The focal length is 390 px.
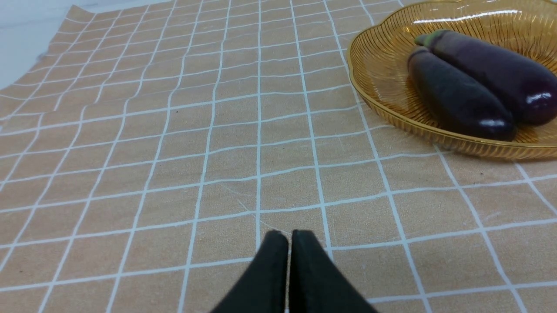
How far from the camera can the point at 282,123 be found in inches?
14.54

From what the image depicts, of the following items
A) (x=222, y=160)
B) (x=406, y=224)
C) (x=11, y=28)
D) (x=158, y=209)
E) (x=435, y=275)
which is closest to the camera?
(x=435, y=275)

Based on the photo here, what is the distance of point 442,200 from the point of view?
0.276m

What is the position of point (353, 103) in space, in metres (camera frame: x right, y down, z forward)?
(0.070, -0.056, 0.378)

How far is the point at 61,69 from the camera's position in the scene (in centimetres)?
53.0

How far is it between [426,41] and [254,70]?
0.186 meters

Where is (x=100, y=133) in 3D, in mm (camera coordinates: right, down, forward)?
(-183, -29, 402)

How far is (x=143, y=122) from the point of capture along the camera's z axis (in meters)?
0.404

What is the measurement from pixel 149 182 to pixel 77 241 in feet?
0.230

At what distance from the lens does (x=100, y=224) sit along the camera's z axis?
30.7 centimetres

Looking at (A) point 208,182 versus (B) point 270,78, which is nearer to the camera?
(A) point 208,182

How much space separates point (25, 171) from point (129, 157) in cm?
10.2

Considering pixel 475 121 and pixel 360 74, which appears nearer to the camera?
pixel 475 121

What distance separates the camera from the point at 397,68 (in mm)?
402

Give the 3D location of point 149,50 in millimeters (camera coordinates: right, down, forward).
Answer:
(-178, -151, 536)

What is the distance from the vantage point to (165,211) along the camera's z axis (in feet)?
1.009

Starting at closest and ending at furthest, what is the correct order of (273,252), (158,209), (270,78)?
(273,252), (158,209), (270,78)

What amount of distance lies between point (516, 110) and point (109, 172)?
13.17 inches

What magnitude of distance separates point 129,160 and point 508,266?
30.9cm

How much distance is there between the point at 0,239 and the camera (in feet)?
1.018

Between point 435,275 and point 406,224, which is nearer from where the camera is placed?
point 435,275

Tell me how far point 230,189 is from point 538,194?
8.69 inches

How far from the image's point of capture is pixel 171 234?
289 millimetres
